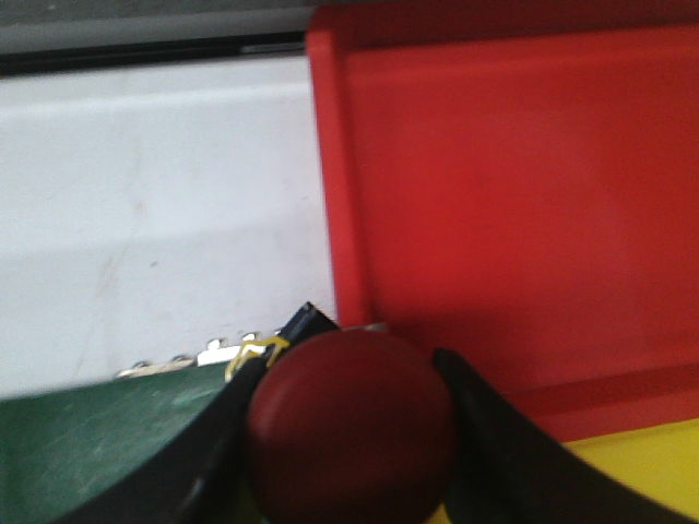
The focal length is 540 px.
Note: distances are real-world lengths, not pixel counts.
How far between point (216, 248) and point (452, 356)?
21.4cm

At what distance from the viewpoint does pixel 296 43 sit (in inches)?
13.09

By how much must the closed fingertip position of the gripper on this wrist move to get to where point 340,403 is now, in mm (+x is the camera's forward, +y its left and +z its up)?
(-32, 4, 8)

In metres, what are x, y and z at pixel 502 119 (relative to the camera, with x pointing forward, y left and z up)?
(0.333, -0.097, 0.080)

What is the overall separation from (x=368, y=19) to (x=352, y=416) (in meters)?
0.267

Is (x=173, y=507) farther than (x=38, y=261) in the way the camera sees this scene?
No

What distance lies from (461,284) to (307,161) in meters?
0.115

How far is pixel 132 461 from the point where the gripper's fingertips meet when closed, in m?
0.136

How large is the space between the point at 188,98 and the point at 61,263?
11.8 cm

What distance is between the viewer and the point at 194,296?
29.6cm

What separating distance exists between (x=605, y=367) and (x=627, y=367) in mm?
13

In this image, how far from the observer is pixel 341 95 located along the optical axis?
32.3 cm

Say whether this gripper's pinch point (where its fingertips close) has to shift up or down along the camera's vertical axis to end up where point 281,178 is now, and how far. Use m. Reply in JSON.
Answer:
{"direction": "up", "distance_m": 0.074}

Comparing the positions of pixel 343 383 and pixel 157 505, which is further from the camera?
pixel 343 383

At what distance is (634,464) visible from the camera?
29.4 centimetres

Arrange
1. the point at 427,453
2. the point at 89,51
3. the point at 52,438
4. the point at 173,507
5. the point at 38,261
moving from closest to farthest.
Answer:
1. the point at 173,507
2. the point at 427,453
3. the point at 52,438
4. the point at 38,261
5. the point at 89,51

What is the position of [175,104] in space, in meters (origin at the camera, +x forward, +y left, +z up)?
(0.319, 0.101, 0.086)

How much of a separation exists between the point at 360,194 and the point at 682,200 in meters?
0.197

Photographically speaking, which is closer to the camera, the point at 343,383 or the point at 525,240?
the point at 343,383

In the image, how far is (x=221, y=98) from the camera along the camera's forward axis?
32.3cm

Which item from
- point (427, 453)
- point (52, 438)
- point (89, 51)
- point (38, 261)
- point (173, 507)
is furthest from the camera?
point (89, 51)

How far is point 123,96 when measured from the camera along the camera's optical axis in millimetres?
317

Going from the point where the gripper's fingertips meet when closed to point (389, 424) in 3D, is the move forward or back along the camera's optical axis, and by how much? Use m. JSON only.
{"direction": "back", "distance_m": 0.033}

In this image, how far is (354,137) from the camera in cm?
32.2

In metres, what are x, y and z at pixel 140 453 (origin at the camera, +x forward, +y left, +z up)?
(0.211, 0.080, -0.079)

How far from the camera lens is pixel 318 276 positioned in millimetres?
303

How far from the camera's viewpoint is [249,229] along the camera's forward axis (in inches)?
12.09
